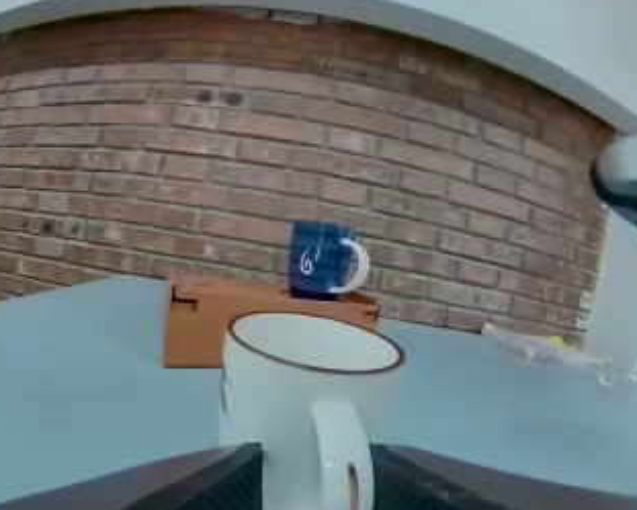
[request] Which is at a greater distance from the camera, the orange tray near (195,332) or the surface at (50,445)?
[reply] the orange tray near (195,332)
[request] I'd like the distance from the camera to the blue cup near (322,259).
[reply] 0.338 m
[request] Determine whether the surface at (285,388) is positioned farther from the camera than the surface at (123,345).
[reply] no
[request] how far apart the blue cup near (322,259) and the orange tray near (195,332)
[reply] 0.154 m
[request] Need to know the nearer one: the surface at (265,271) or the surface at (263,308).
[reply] the surface at (263,308)
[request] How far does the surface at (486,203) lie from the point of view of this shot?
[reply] 0.707 m
